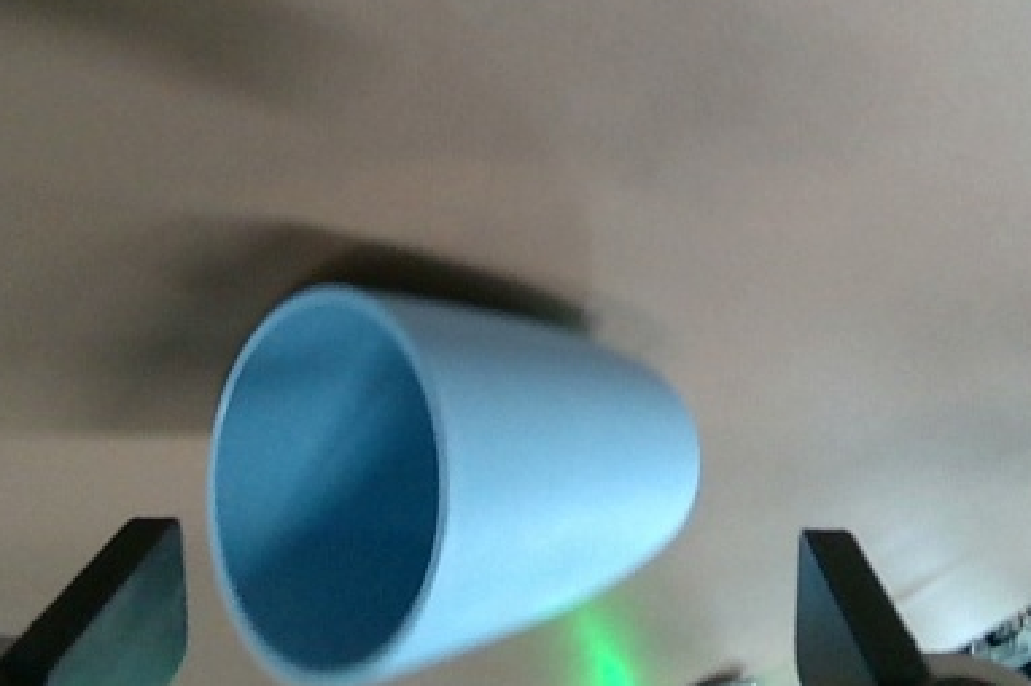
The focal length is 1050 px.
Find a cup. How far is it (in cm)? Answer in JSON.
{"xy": [496, 464], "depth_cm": 19.8}
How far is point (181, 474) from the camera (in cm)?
26.1
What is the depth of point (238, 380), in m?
0.219
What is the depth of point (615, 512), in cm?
23.4
